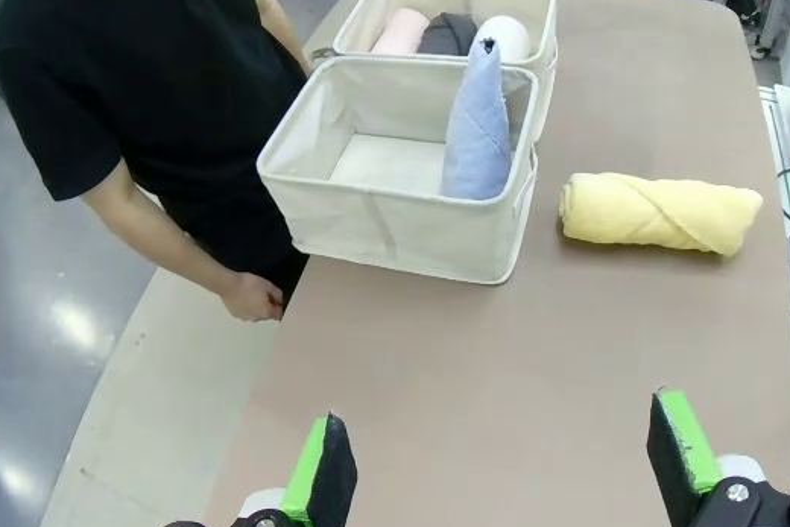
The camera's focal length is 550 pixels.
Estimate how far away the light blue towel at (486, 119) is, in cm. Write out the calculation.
Physical span ~ 6.4 cm
Opposite edges: (450, 116), (507, 122)
Span in the image = sqrt((507 - 450)**2 + (122 - 116)**2) = 57 px
Depth = focal length * physical span / span in the image = 550 * 6.4 / 57 = 61.8 cm
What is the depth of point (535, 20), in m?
0.795
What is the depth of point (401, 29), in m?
0.803
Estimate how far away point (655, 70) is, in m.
0.818
